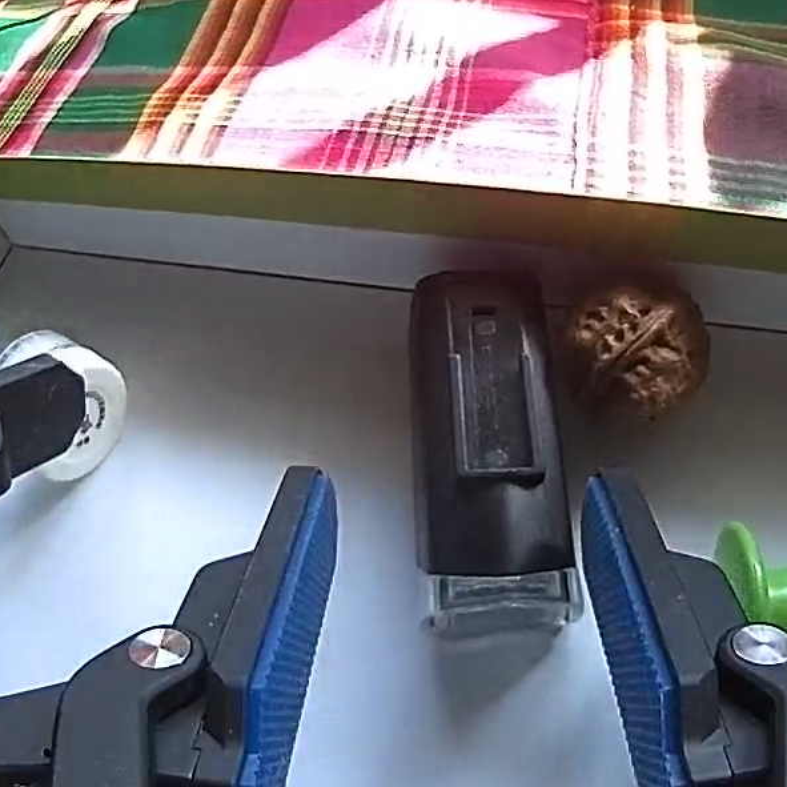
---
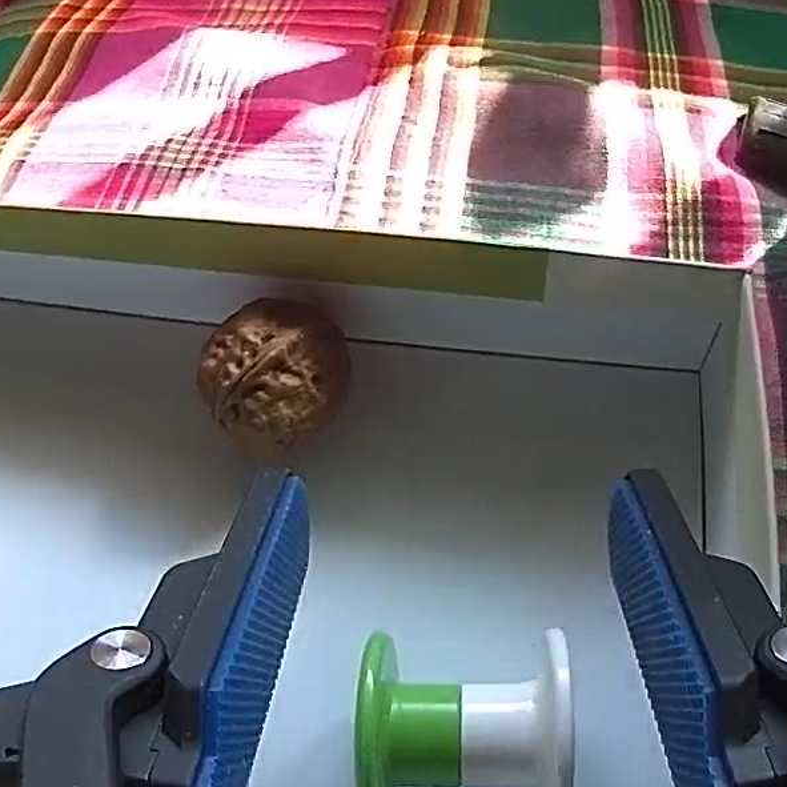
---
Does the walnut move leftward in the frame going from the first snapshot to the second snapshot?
Yes.
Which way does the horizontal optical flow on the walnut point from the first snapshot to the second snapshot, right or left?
Left.
